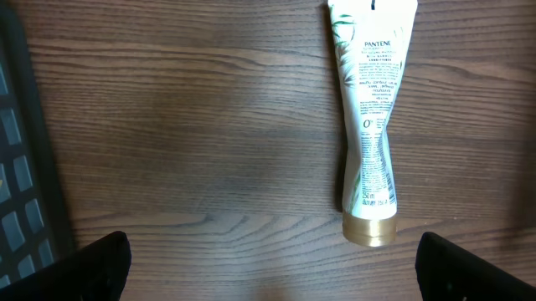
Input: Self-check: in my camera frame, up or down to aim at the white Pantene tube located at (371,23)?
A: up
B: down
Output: A
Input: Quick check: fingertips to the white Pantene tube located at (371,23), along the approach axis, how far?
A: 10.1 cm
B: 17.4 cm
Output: B
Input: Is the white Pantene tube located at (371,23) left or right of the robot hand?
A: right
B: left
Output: A
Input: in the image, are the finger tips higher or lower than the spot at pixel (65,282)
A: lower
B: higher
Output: B
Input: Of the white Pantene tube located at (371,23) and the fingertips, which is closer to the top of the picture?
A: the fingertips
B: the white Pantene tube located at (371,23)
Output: B
